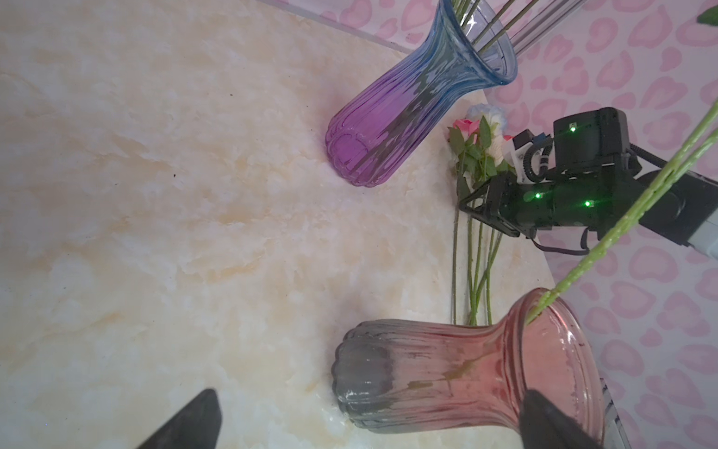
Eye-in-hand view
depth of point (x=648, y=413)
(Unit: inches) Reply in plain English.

From the lens, point (x=648, y=413) is about 24.1 in away.

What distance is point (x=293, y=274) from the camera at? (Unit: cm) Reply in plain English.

Point (x=293, y=274) sits 34.2 cm from the camera.

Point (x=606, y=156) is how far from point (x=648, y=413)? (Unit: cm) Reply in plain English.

Taking depth into account, point (x=648, y=413) and point (x=606, y=156) are 59.5 cm apart.

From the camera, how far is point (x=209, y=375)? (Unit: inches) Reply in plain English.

Point (x=209, y=375) has a depth from the camera of 10.7 in.

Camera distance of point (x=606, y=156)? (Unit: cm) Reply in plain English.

From the viewpoint of this photo, point (x=606, y=156) is 34.3 cm away.

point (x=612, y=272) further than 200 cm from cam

no

